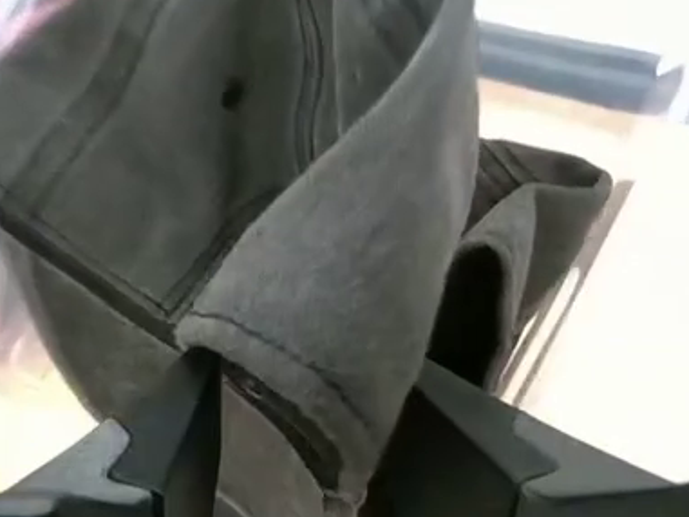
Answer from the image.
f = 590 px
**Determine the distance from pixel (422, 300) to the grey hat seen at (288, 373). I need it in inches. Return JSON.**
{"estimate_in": 0.9}

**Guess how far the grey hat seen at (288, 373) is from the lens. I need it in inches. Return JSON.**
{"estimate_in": 3.3}

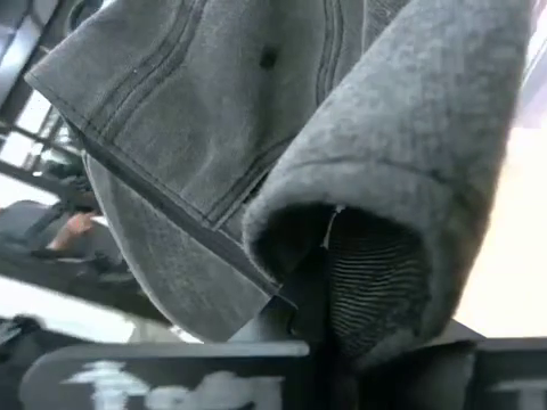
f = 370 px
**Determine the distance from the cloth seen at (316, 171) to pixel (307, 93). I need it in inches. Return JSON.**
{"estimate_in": 3.4}

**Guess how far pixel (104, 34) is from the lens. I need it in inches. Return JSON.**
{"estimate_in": 5.5}

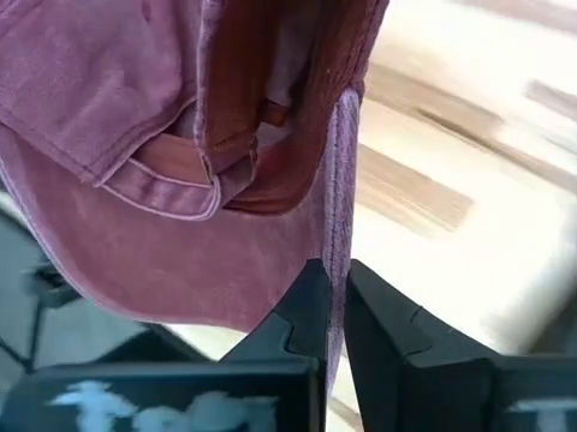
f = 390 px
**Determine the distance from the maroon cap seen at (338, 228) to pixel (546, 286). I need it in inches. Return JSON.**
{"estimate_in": 9.7}

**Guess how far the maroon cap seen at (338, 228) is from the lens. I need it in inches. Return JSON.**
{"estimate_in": 3.9}

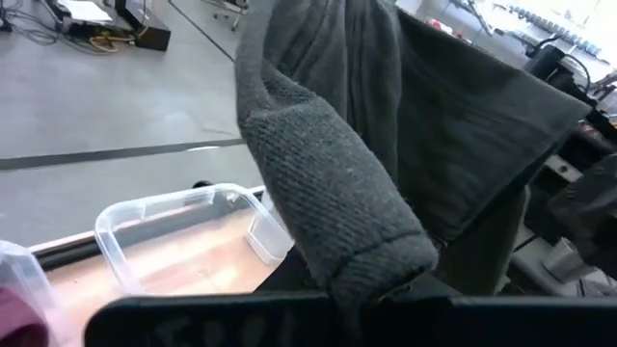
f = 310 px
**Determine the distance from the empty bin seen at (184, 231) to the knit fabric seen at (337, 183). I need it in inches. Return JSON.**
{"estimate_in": 19.6}

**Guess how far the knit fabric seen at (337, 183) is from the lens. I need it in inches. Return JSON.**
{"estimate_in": 2.8}

